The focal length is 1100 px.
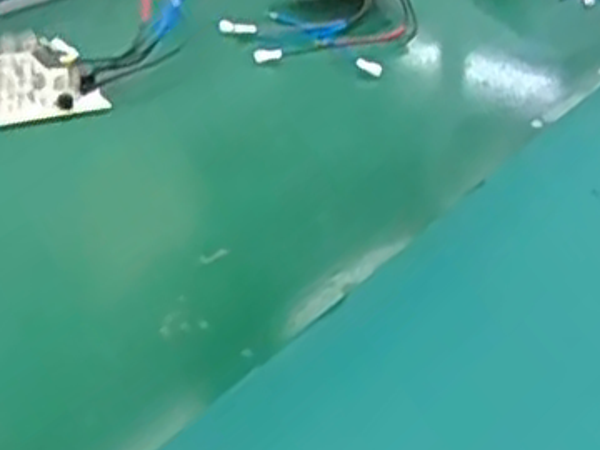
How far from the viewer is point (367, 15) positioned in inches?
42.37

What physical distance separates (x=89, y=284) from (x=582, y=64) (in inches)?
28.96

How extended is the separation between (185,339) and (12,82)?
1.125ft

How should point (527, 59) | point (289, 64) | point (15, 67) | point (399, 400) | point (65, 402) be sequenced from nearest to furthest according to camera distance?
point (65, 402) → point (399, 400) → point (15, 67) → point (289, 64) → point (527, 59)

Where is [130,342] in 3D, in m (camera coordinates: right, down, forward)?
(-0.091, 0.063, 0.596)

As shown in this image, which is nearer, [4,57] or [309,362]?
[309,362]

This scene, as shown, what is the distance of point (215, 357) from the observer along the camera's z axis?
0.60 metres

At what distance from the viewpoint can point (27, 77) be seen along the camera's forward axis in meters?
0.86

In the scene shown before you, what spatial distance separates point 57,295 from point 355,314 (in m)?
0.17

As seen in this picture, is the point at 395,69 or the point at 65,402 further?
the point at 395,69

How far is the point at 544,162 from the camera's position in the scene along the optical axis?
80.4 cm

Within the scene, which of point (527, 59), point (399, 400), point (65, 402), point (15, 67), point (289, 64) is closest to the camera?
point (65, 402)

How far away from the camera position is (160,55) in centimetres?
93.3

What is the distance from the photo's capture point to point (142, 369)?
22.93 inches

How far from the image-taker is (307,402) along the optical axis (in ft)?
2.01

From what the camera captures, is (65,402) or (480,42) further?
(480,42)

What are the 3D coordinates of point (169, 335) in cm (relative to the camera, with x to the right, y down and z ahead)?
(-7.2, 6.1, 60.8)

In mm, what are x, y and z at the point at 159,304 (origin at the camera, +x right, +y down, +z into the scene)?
(-80, 45, 634)

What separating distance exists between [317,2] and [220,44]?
160mm

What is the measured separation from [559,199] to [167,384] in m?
0.32

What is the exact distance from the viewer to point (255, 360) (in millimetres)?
604

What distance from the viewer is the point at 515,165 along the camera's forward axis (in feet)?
2.54

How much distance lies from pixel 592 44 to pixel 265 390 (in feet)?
2.40
